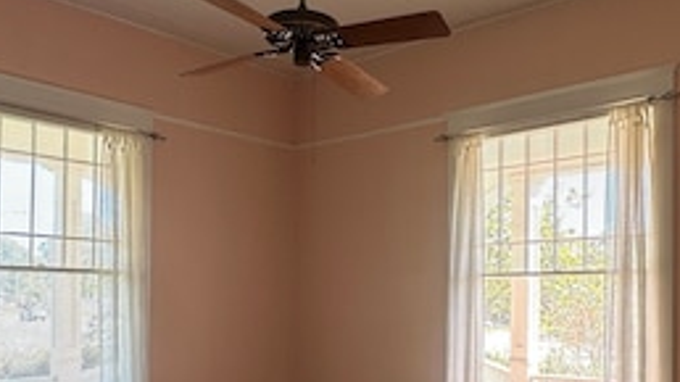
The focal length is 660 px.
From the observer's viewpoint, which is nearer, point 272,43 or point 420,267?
point 272,43

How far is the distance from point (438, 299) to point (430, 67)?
1.77 meters

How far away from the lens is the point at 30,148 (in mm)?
4598

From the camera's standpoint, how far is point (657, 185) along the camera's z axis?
3.85 meters

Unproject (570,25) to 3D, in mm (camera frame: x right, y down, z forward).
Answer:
(1535, -1056, 4491)

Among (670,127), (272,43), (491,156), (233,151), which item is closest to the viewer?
(272,43)

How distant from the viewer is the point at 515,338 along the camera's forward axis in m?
4.52

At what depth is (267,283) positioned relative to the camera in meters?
5.80

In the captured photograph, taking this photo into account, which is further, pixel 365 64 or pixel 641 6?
pixel 365 64

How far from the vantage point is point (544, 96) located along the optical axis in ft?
14.7

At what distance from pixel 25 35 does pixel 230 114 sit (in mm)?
1589

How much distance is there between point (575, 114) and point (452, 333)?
1.70 metres

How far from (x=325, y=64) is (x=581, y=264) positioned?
234 centimetres

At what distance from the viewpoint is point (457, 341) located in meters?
4.61

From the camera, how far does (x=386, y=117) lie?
548 centimetres

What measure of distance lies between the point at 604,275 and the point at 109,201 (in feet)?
11.2

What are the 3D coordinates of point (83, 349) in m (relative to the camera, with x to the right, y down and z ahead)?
(-1.77, 1.13, 4.63)

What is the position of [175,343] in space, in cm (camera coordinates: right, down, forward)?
(-126, 121, 511)

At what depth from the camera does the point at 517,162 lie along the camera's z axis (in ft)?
15.4

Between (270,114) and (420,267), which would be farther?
(270,114)

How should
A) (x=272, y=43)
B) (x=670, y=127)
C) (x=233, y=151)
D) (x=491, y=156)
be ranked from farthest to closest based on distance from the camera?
(x=233, y=151), (x=491, y=156), (x=670, y=127), (x=272, y=43)

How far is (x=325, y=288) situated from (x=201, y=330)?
1111 mm

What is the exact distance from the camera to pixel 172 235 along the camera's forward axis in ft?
17.2
